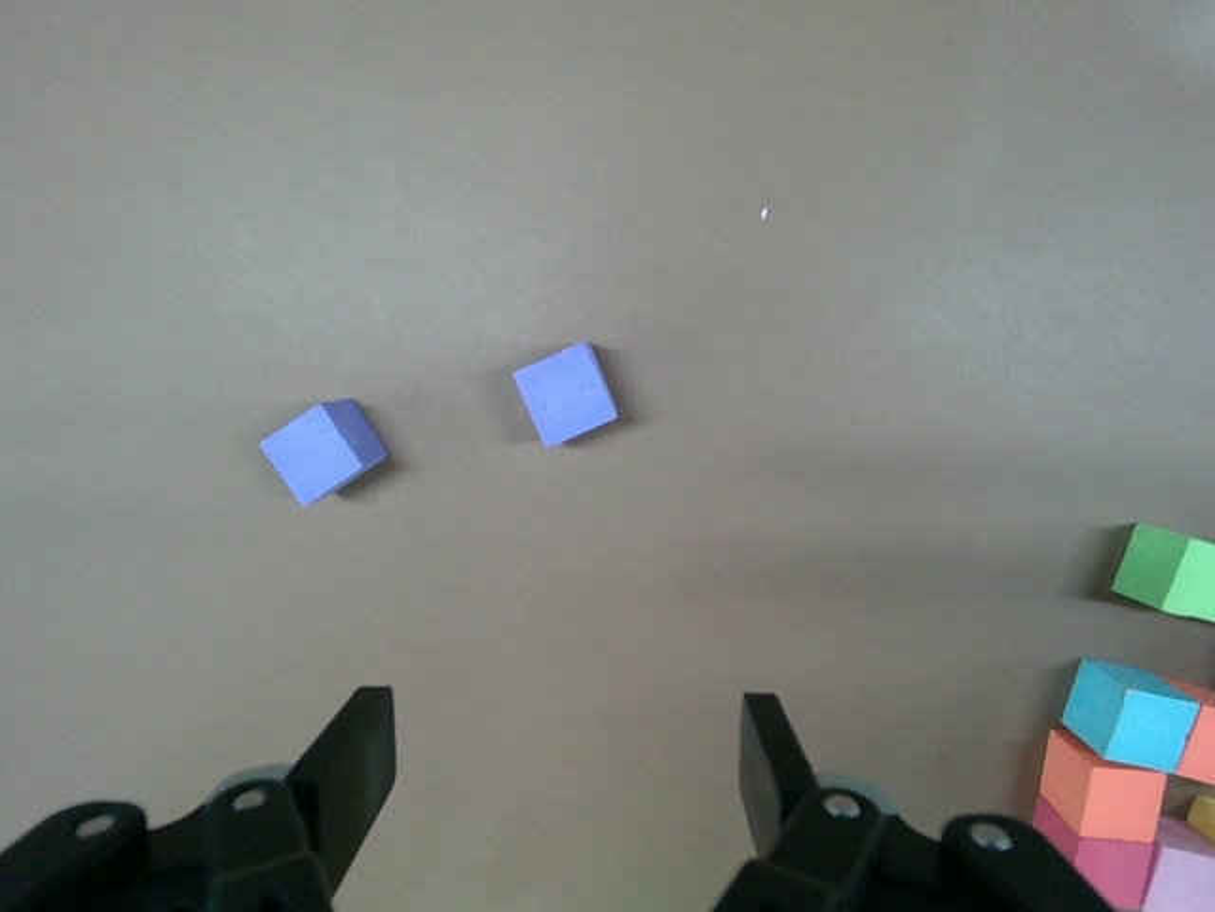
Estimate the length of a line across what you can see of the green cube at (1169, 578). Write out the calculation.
True size ≈ 6.0 cm
Edges: (1161, 608), (1183, 534)
Size in pixels = √((1183 − 1161)² + (608 − 534)²) = 77 px
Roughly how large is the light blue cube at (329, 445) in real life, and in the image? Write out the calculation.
True size ≈ 7.8 cm
Edges: (283, 476), (367, 421)
Size in pixels = √((367 − 283)² + (476 − 421)²) = 100 px
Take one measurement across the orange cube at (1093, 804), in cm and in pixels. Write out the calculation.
True size ≈ 6.6 cm
Edges: (1080, 834), (1113, 761)
Size in pixels = √((1113 − 1080)² + (834 − 761)²) = 80 px
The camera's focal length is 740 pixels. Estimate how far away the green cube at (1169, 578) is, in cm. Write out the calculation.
Depth = focal length × true size ÷ size in pixels = 740 × 6.0 ÷ 77 = 57.7 cm
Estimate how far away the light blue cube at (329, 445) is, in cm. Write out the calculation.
Depth = focal length × true size ÷ size in pixels = 740 × 7.8 ÷ 100 = 57.7 cm
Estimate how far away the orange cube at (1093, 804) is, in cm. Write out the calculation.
Depth = focal length × true size ÷ size in pixels = 740 × 6.6 ÷ 80 = 61.0 cm
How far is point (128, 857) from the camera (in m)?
0.100
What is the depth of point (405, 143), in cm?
58.1
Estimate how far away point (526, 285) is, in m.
0.595
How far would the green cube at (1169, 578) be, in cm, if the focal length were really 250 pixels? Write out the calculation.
Depth = focal length × true size ÷ size in pixels = 250 × 6.0 ÷ 77 = 19.5 cm
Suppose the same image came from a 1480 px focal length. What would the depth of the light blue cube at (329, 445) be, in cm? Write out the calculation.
Depth = focal length × true size ÷ size in pixels = 1480 × 7.8 ÷ 100 = 115.4 cm
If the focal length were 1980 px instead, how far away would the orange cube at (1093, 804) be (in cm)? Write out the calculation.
Depth = focal length × true size ÷ size in pixels = 1980 × 6.6 ÷ 80 = 163.3 cm
